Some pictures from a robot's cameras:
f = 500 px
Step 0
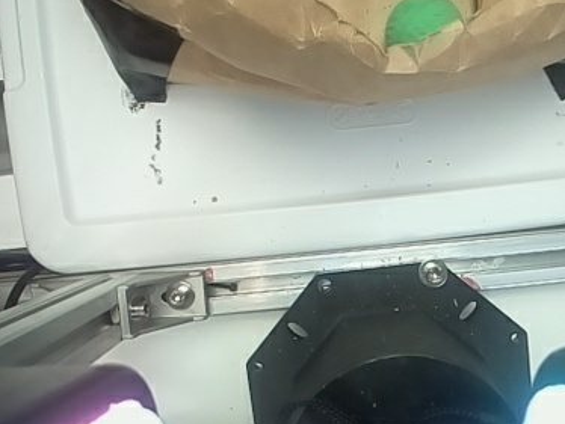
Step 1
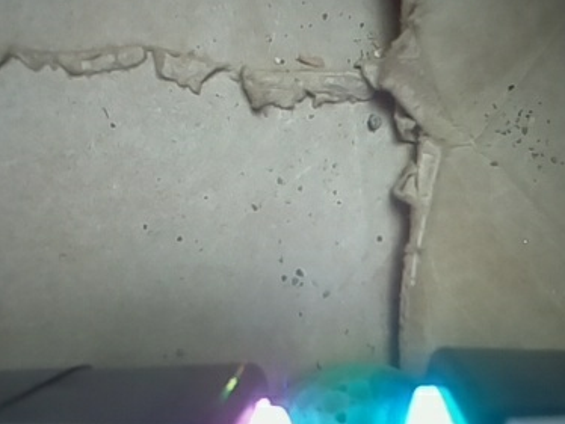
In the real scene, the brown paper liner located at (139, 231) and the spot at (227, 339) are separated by 2 centimeters, point to point.
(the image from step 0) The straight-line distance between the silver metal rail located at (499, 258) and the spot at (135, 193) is 21 centimeters.
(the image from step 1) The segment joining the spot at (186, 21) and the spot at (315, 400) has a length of 6 centimeters.
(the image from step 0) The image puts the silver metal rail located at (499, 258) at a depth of 27 centimeters.
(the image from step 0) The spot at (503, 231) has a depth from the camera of 27 centimeters.
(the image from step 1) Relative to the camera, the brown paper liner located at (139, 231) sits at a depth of 7 centimeters.
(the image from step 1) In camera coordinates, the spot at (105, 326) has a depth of 7 centimeters.
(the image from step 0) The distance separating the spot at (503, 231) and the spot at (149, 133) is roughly 20 centimeters.
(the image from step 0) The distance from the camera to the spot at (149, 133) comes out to 28 centimeters.
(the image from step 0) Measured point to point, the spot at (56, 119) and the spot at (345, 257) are 18 centimeters apart.
